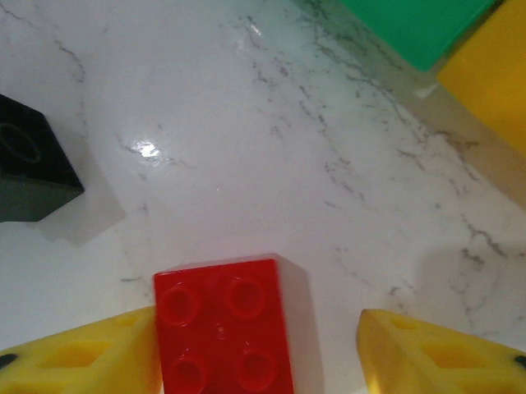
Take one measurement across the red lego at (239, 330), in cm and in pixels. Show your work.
Physical size ≈ 3.2 cm
Endpoints: (159, 341), (284, 325)
Size in the image = √((284 − 159)² + (341 − 325)²) = 126 px
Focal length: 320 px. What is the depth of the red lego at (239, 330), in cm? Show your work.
Depth = focal length × physical size ÷ size in the image = 320 × 3.2 ÷ 126 = 8.1 cm
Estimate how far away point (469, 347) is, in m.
0.068
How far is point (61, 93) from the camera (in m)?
0.108
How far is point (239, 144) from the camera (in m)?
0.102
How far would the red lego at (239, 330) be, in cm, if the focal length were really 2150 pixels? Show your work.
Depth = focal length × physical size ÷ size in the image = 2150 × 3.2 ÷ 126 = 54.6 cm
